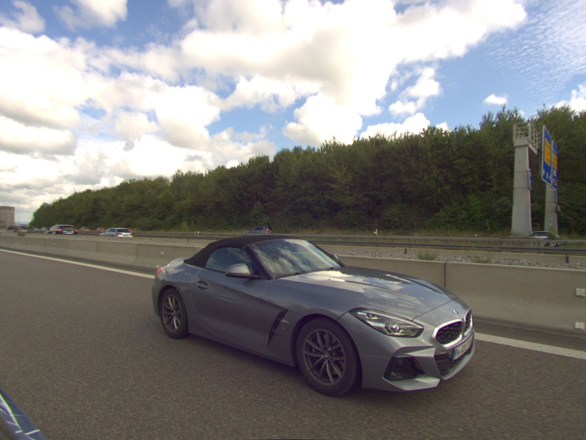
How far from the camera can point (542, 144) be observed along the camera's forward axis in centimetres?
2746

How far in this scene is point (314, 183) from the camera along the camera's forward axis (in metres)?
61.0

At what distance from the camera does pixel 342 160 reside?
188ft

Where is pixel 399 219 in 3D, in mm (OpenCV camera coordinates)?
(14531, -51, 50031)

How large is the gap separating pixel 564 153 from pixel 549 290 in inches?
1929

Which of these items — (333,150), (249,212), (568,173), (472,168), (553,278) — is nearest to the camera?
(553,278)

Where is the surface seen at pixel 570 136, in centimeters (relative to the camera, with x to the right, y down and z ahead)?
(3081, -895, 4061)

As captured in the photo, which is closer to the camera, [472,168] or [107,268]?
[107,268]

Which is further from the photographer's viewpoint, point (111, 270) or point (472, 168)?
point (472, 168)

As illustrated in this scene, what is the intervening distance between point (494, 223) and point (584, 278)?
4242 centimetres

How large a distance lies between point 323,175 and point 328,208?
5.88 metres

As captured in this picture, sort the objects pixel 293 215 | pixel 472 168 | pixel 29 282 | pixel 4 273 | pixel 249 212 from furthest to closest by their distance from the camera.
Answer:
pixel 249 212, pixel 293 215, pixel 472 168, pixel 4 273, pixel 29 282

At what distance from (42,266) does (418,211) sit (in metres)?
45.3

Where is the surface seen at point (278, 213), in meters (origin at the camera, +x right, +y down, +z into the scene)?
(-2.55, -1.11, 66.31)

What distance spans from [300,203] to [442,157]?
2342 cm

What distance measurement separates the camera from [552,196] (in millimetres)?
37071

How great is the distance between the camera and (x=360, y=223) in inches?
2179

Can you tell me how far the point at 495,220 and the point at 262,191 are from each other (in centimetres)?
4249

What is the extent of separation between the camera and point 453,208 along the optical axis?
153 feet

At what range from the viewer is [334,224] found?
58.0m

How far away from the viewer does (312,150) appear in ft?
211

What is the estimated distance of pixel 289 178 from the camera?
66.7m

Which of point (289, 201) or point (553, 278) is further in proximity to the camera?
point (289, 201)
